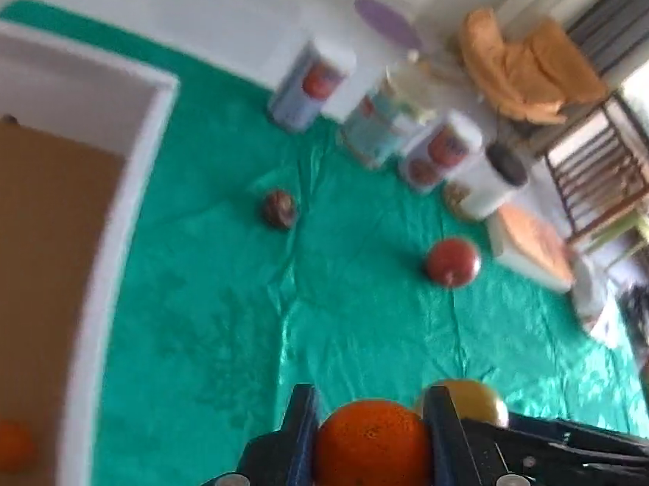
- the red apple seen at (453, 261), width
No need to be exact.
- Around 71 mm
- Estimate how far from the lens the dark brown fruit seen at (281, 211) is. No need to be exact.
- Around 468 mm
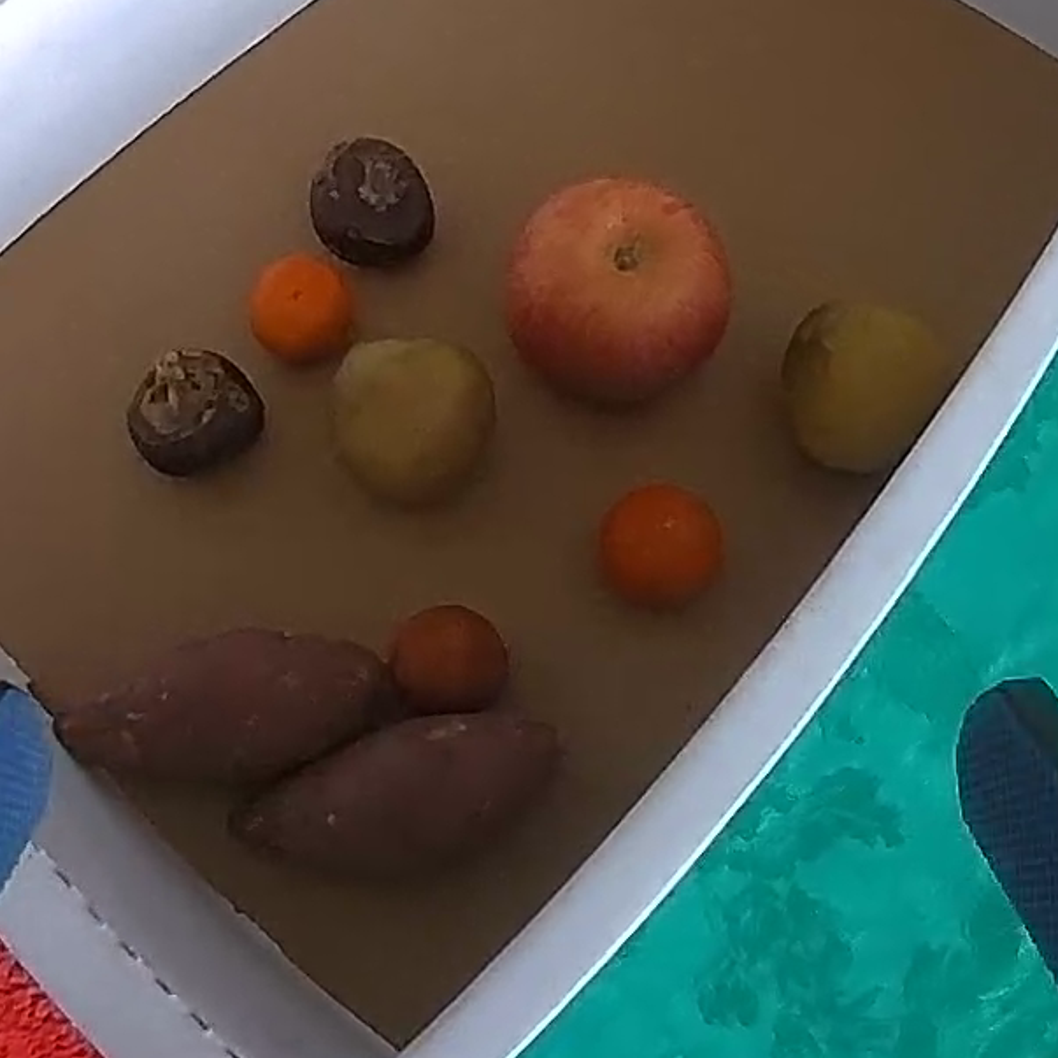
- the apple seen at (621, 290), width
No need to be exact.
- Around 69 mm
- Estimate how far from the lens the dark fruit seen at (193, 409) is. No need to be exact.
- Around 329 mm
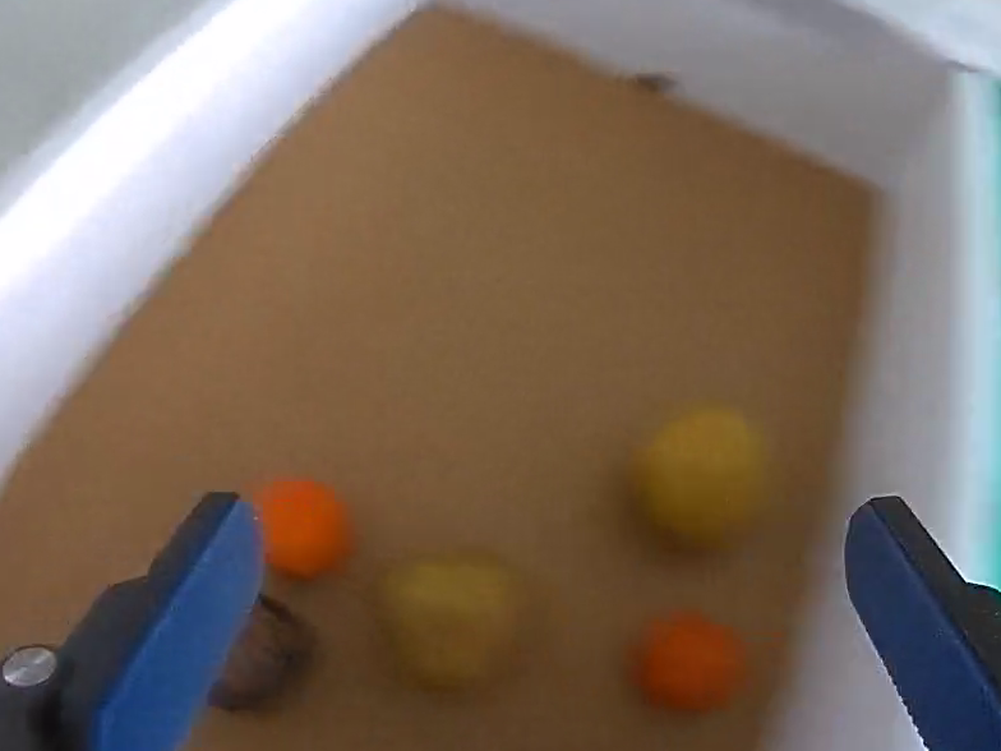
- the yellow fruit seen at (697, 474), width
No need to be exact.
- Around 50 mm
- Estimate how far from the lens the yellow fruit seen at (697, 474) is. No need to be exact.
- Around 265 mm
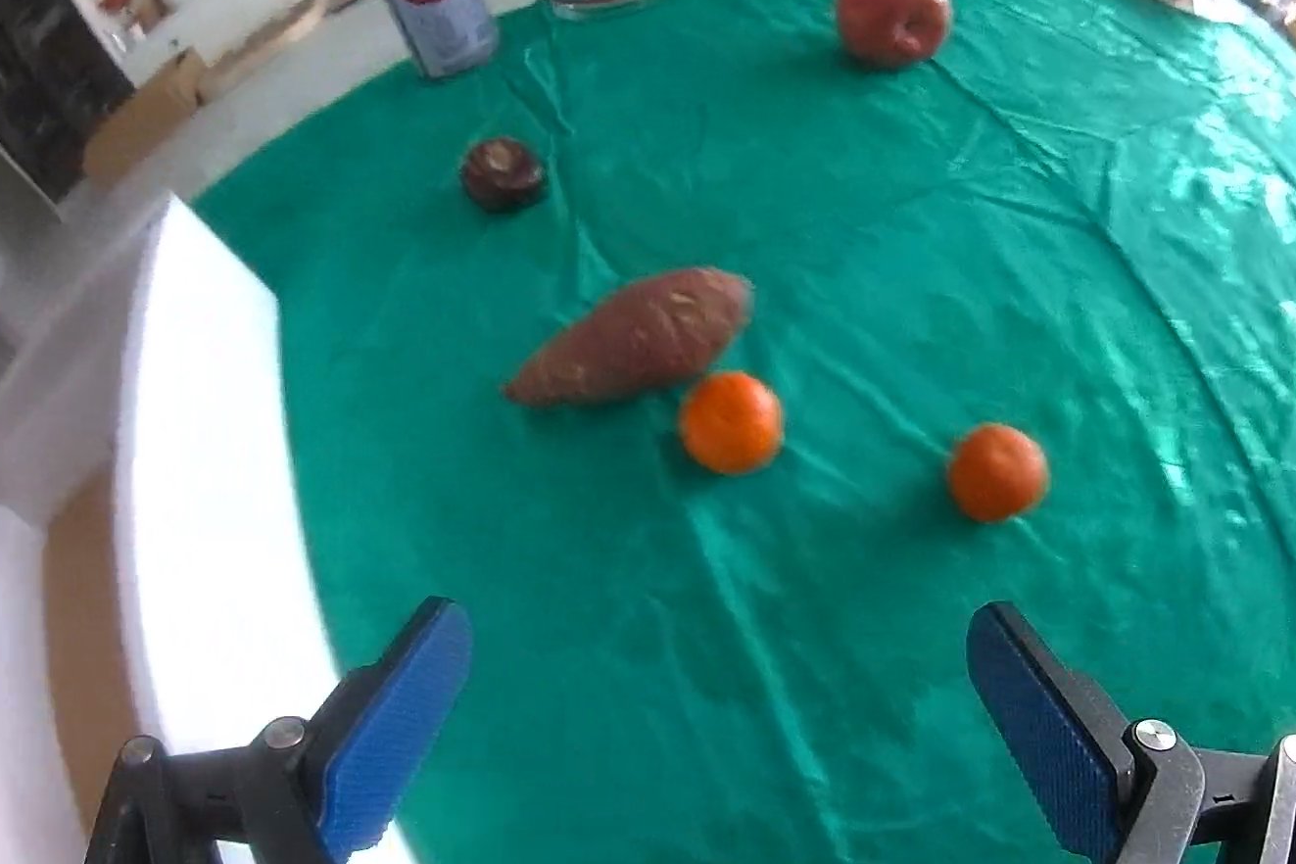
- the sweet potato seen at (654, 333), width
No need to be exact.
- Around 36 mm
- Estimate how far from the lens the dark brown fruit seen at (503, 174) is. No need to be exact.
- Around 264 mm
